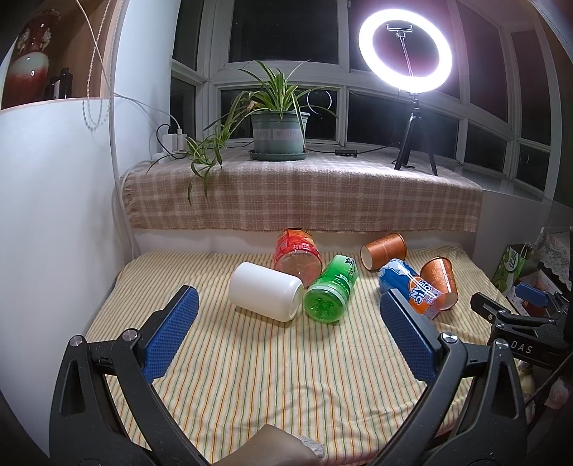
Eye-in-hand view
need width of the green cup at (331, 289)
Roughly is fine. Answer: 58 millimetres
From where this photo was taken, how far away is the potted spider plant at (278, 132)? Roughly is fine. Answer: 475 millimetres
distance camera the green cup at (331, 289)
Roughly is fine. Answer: 297 millimetres
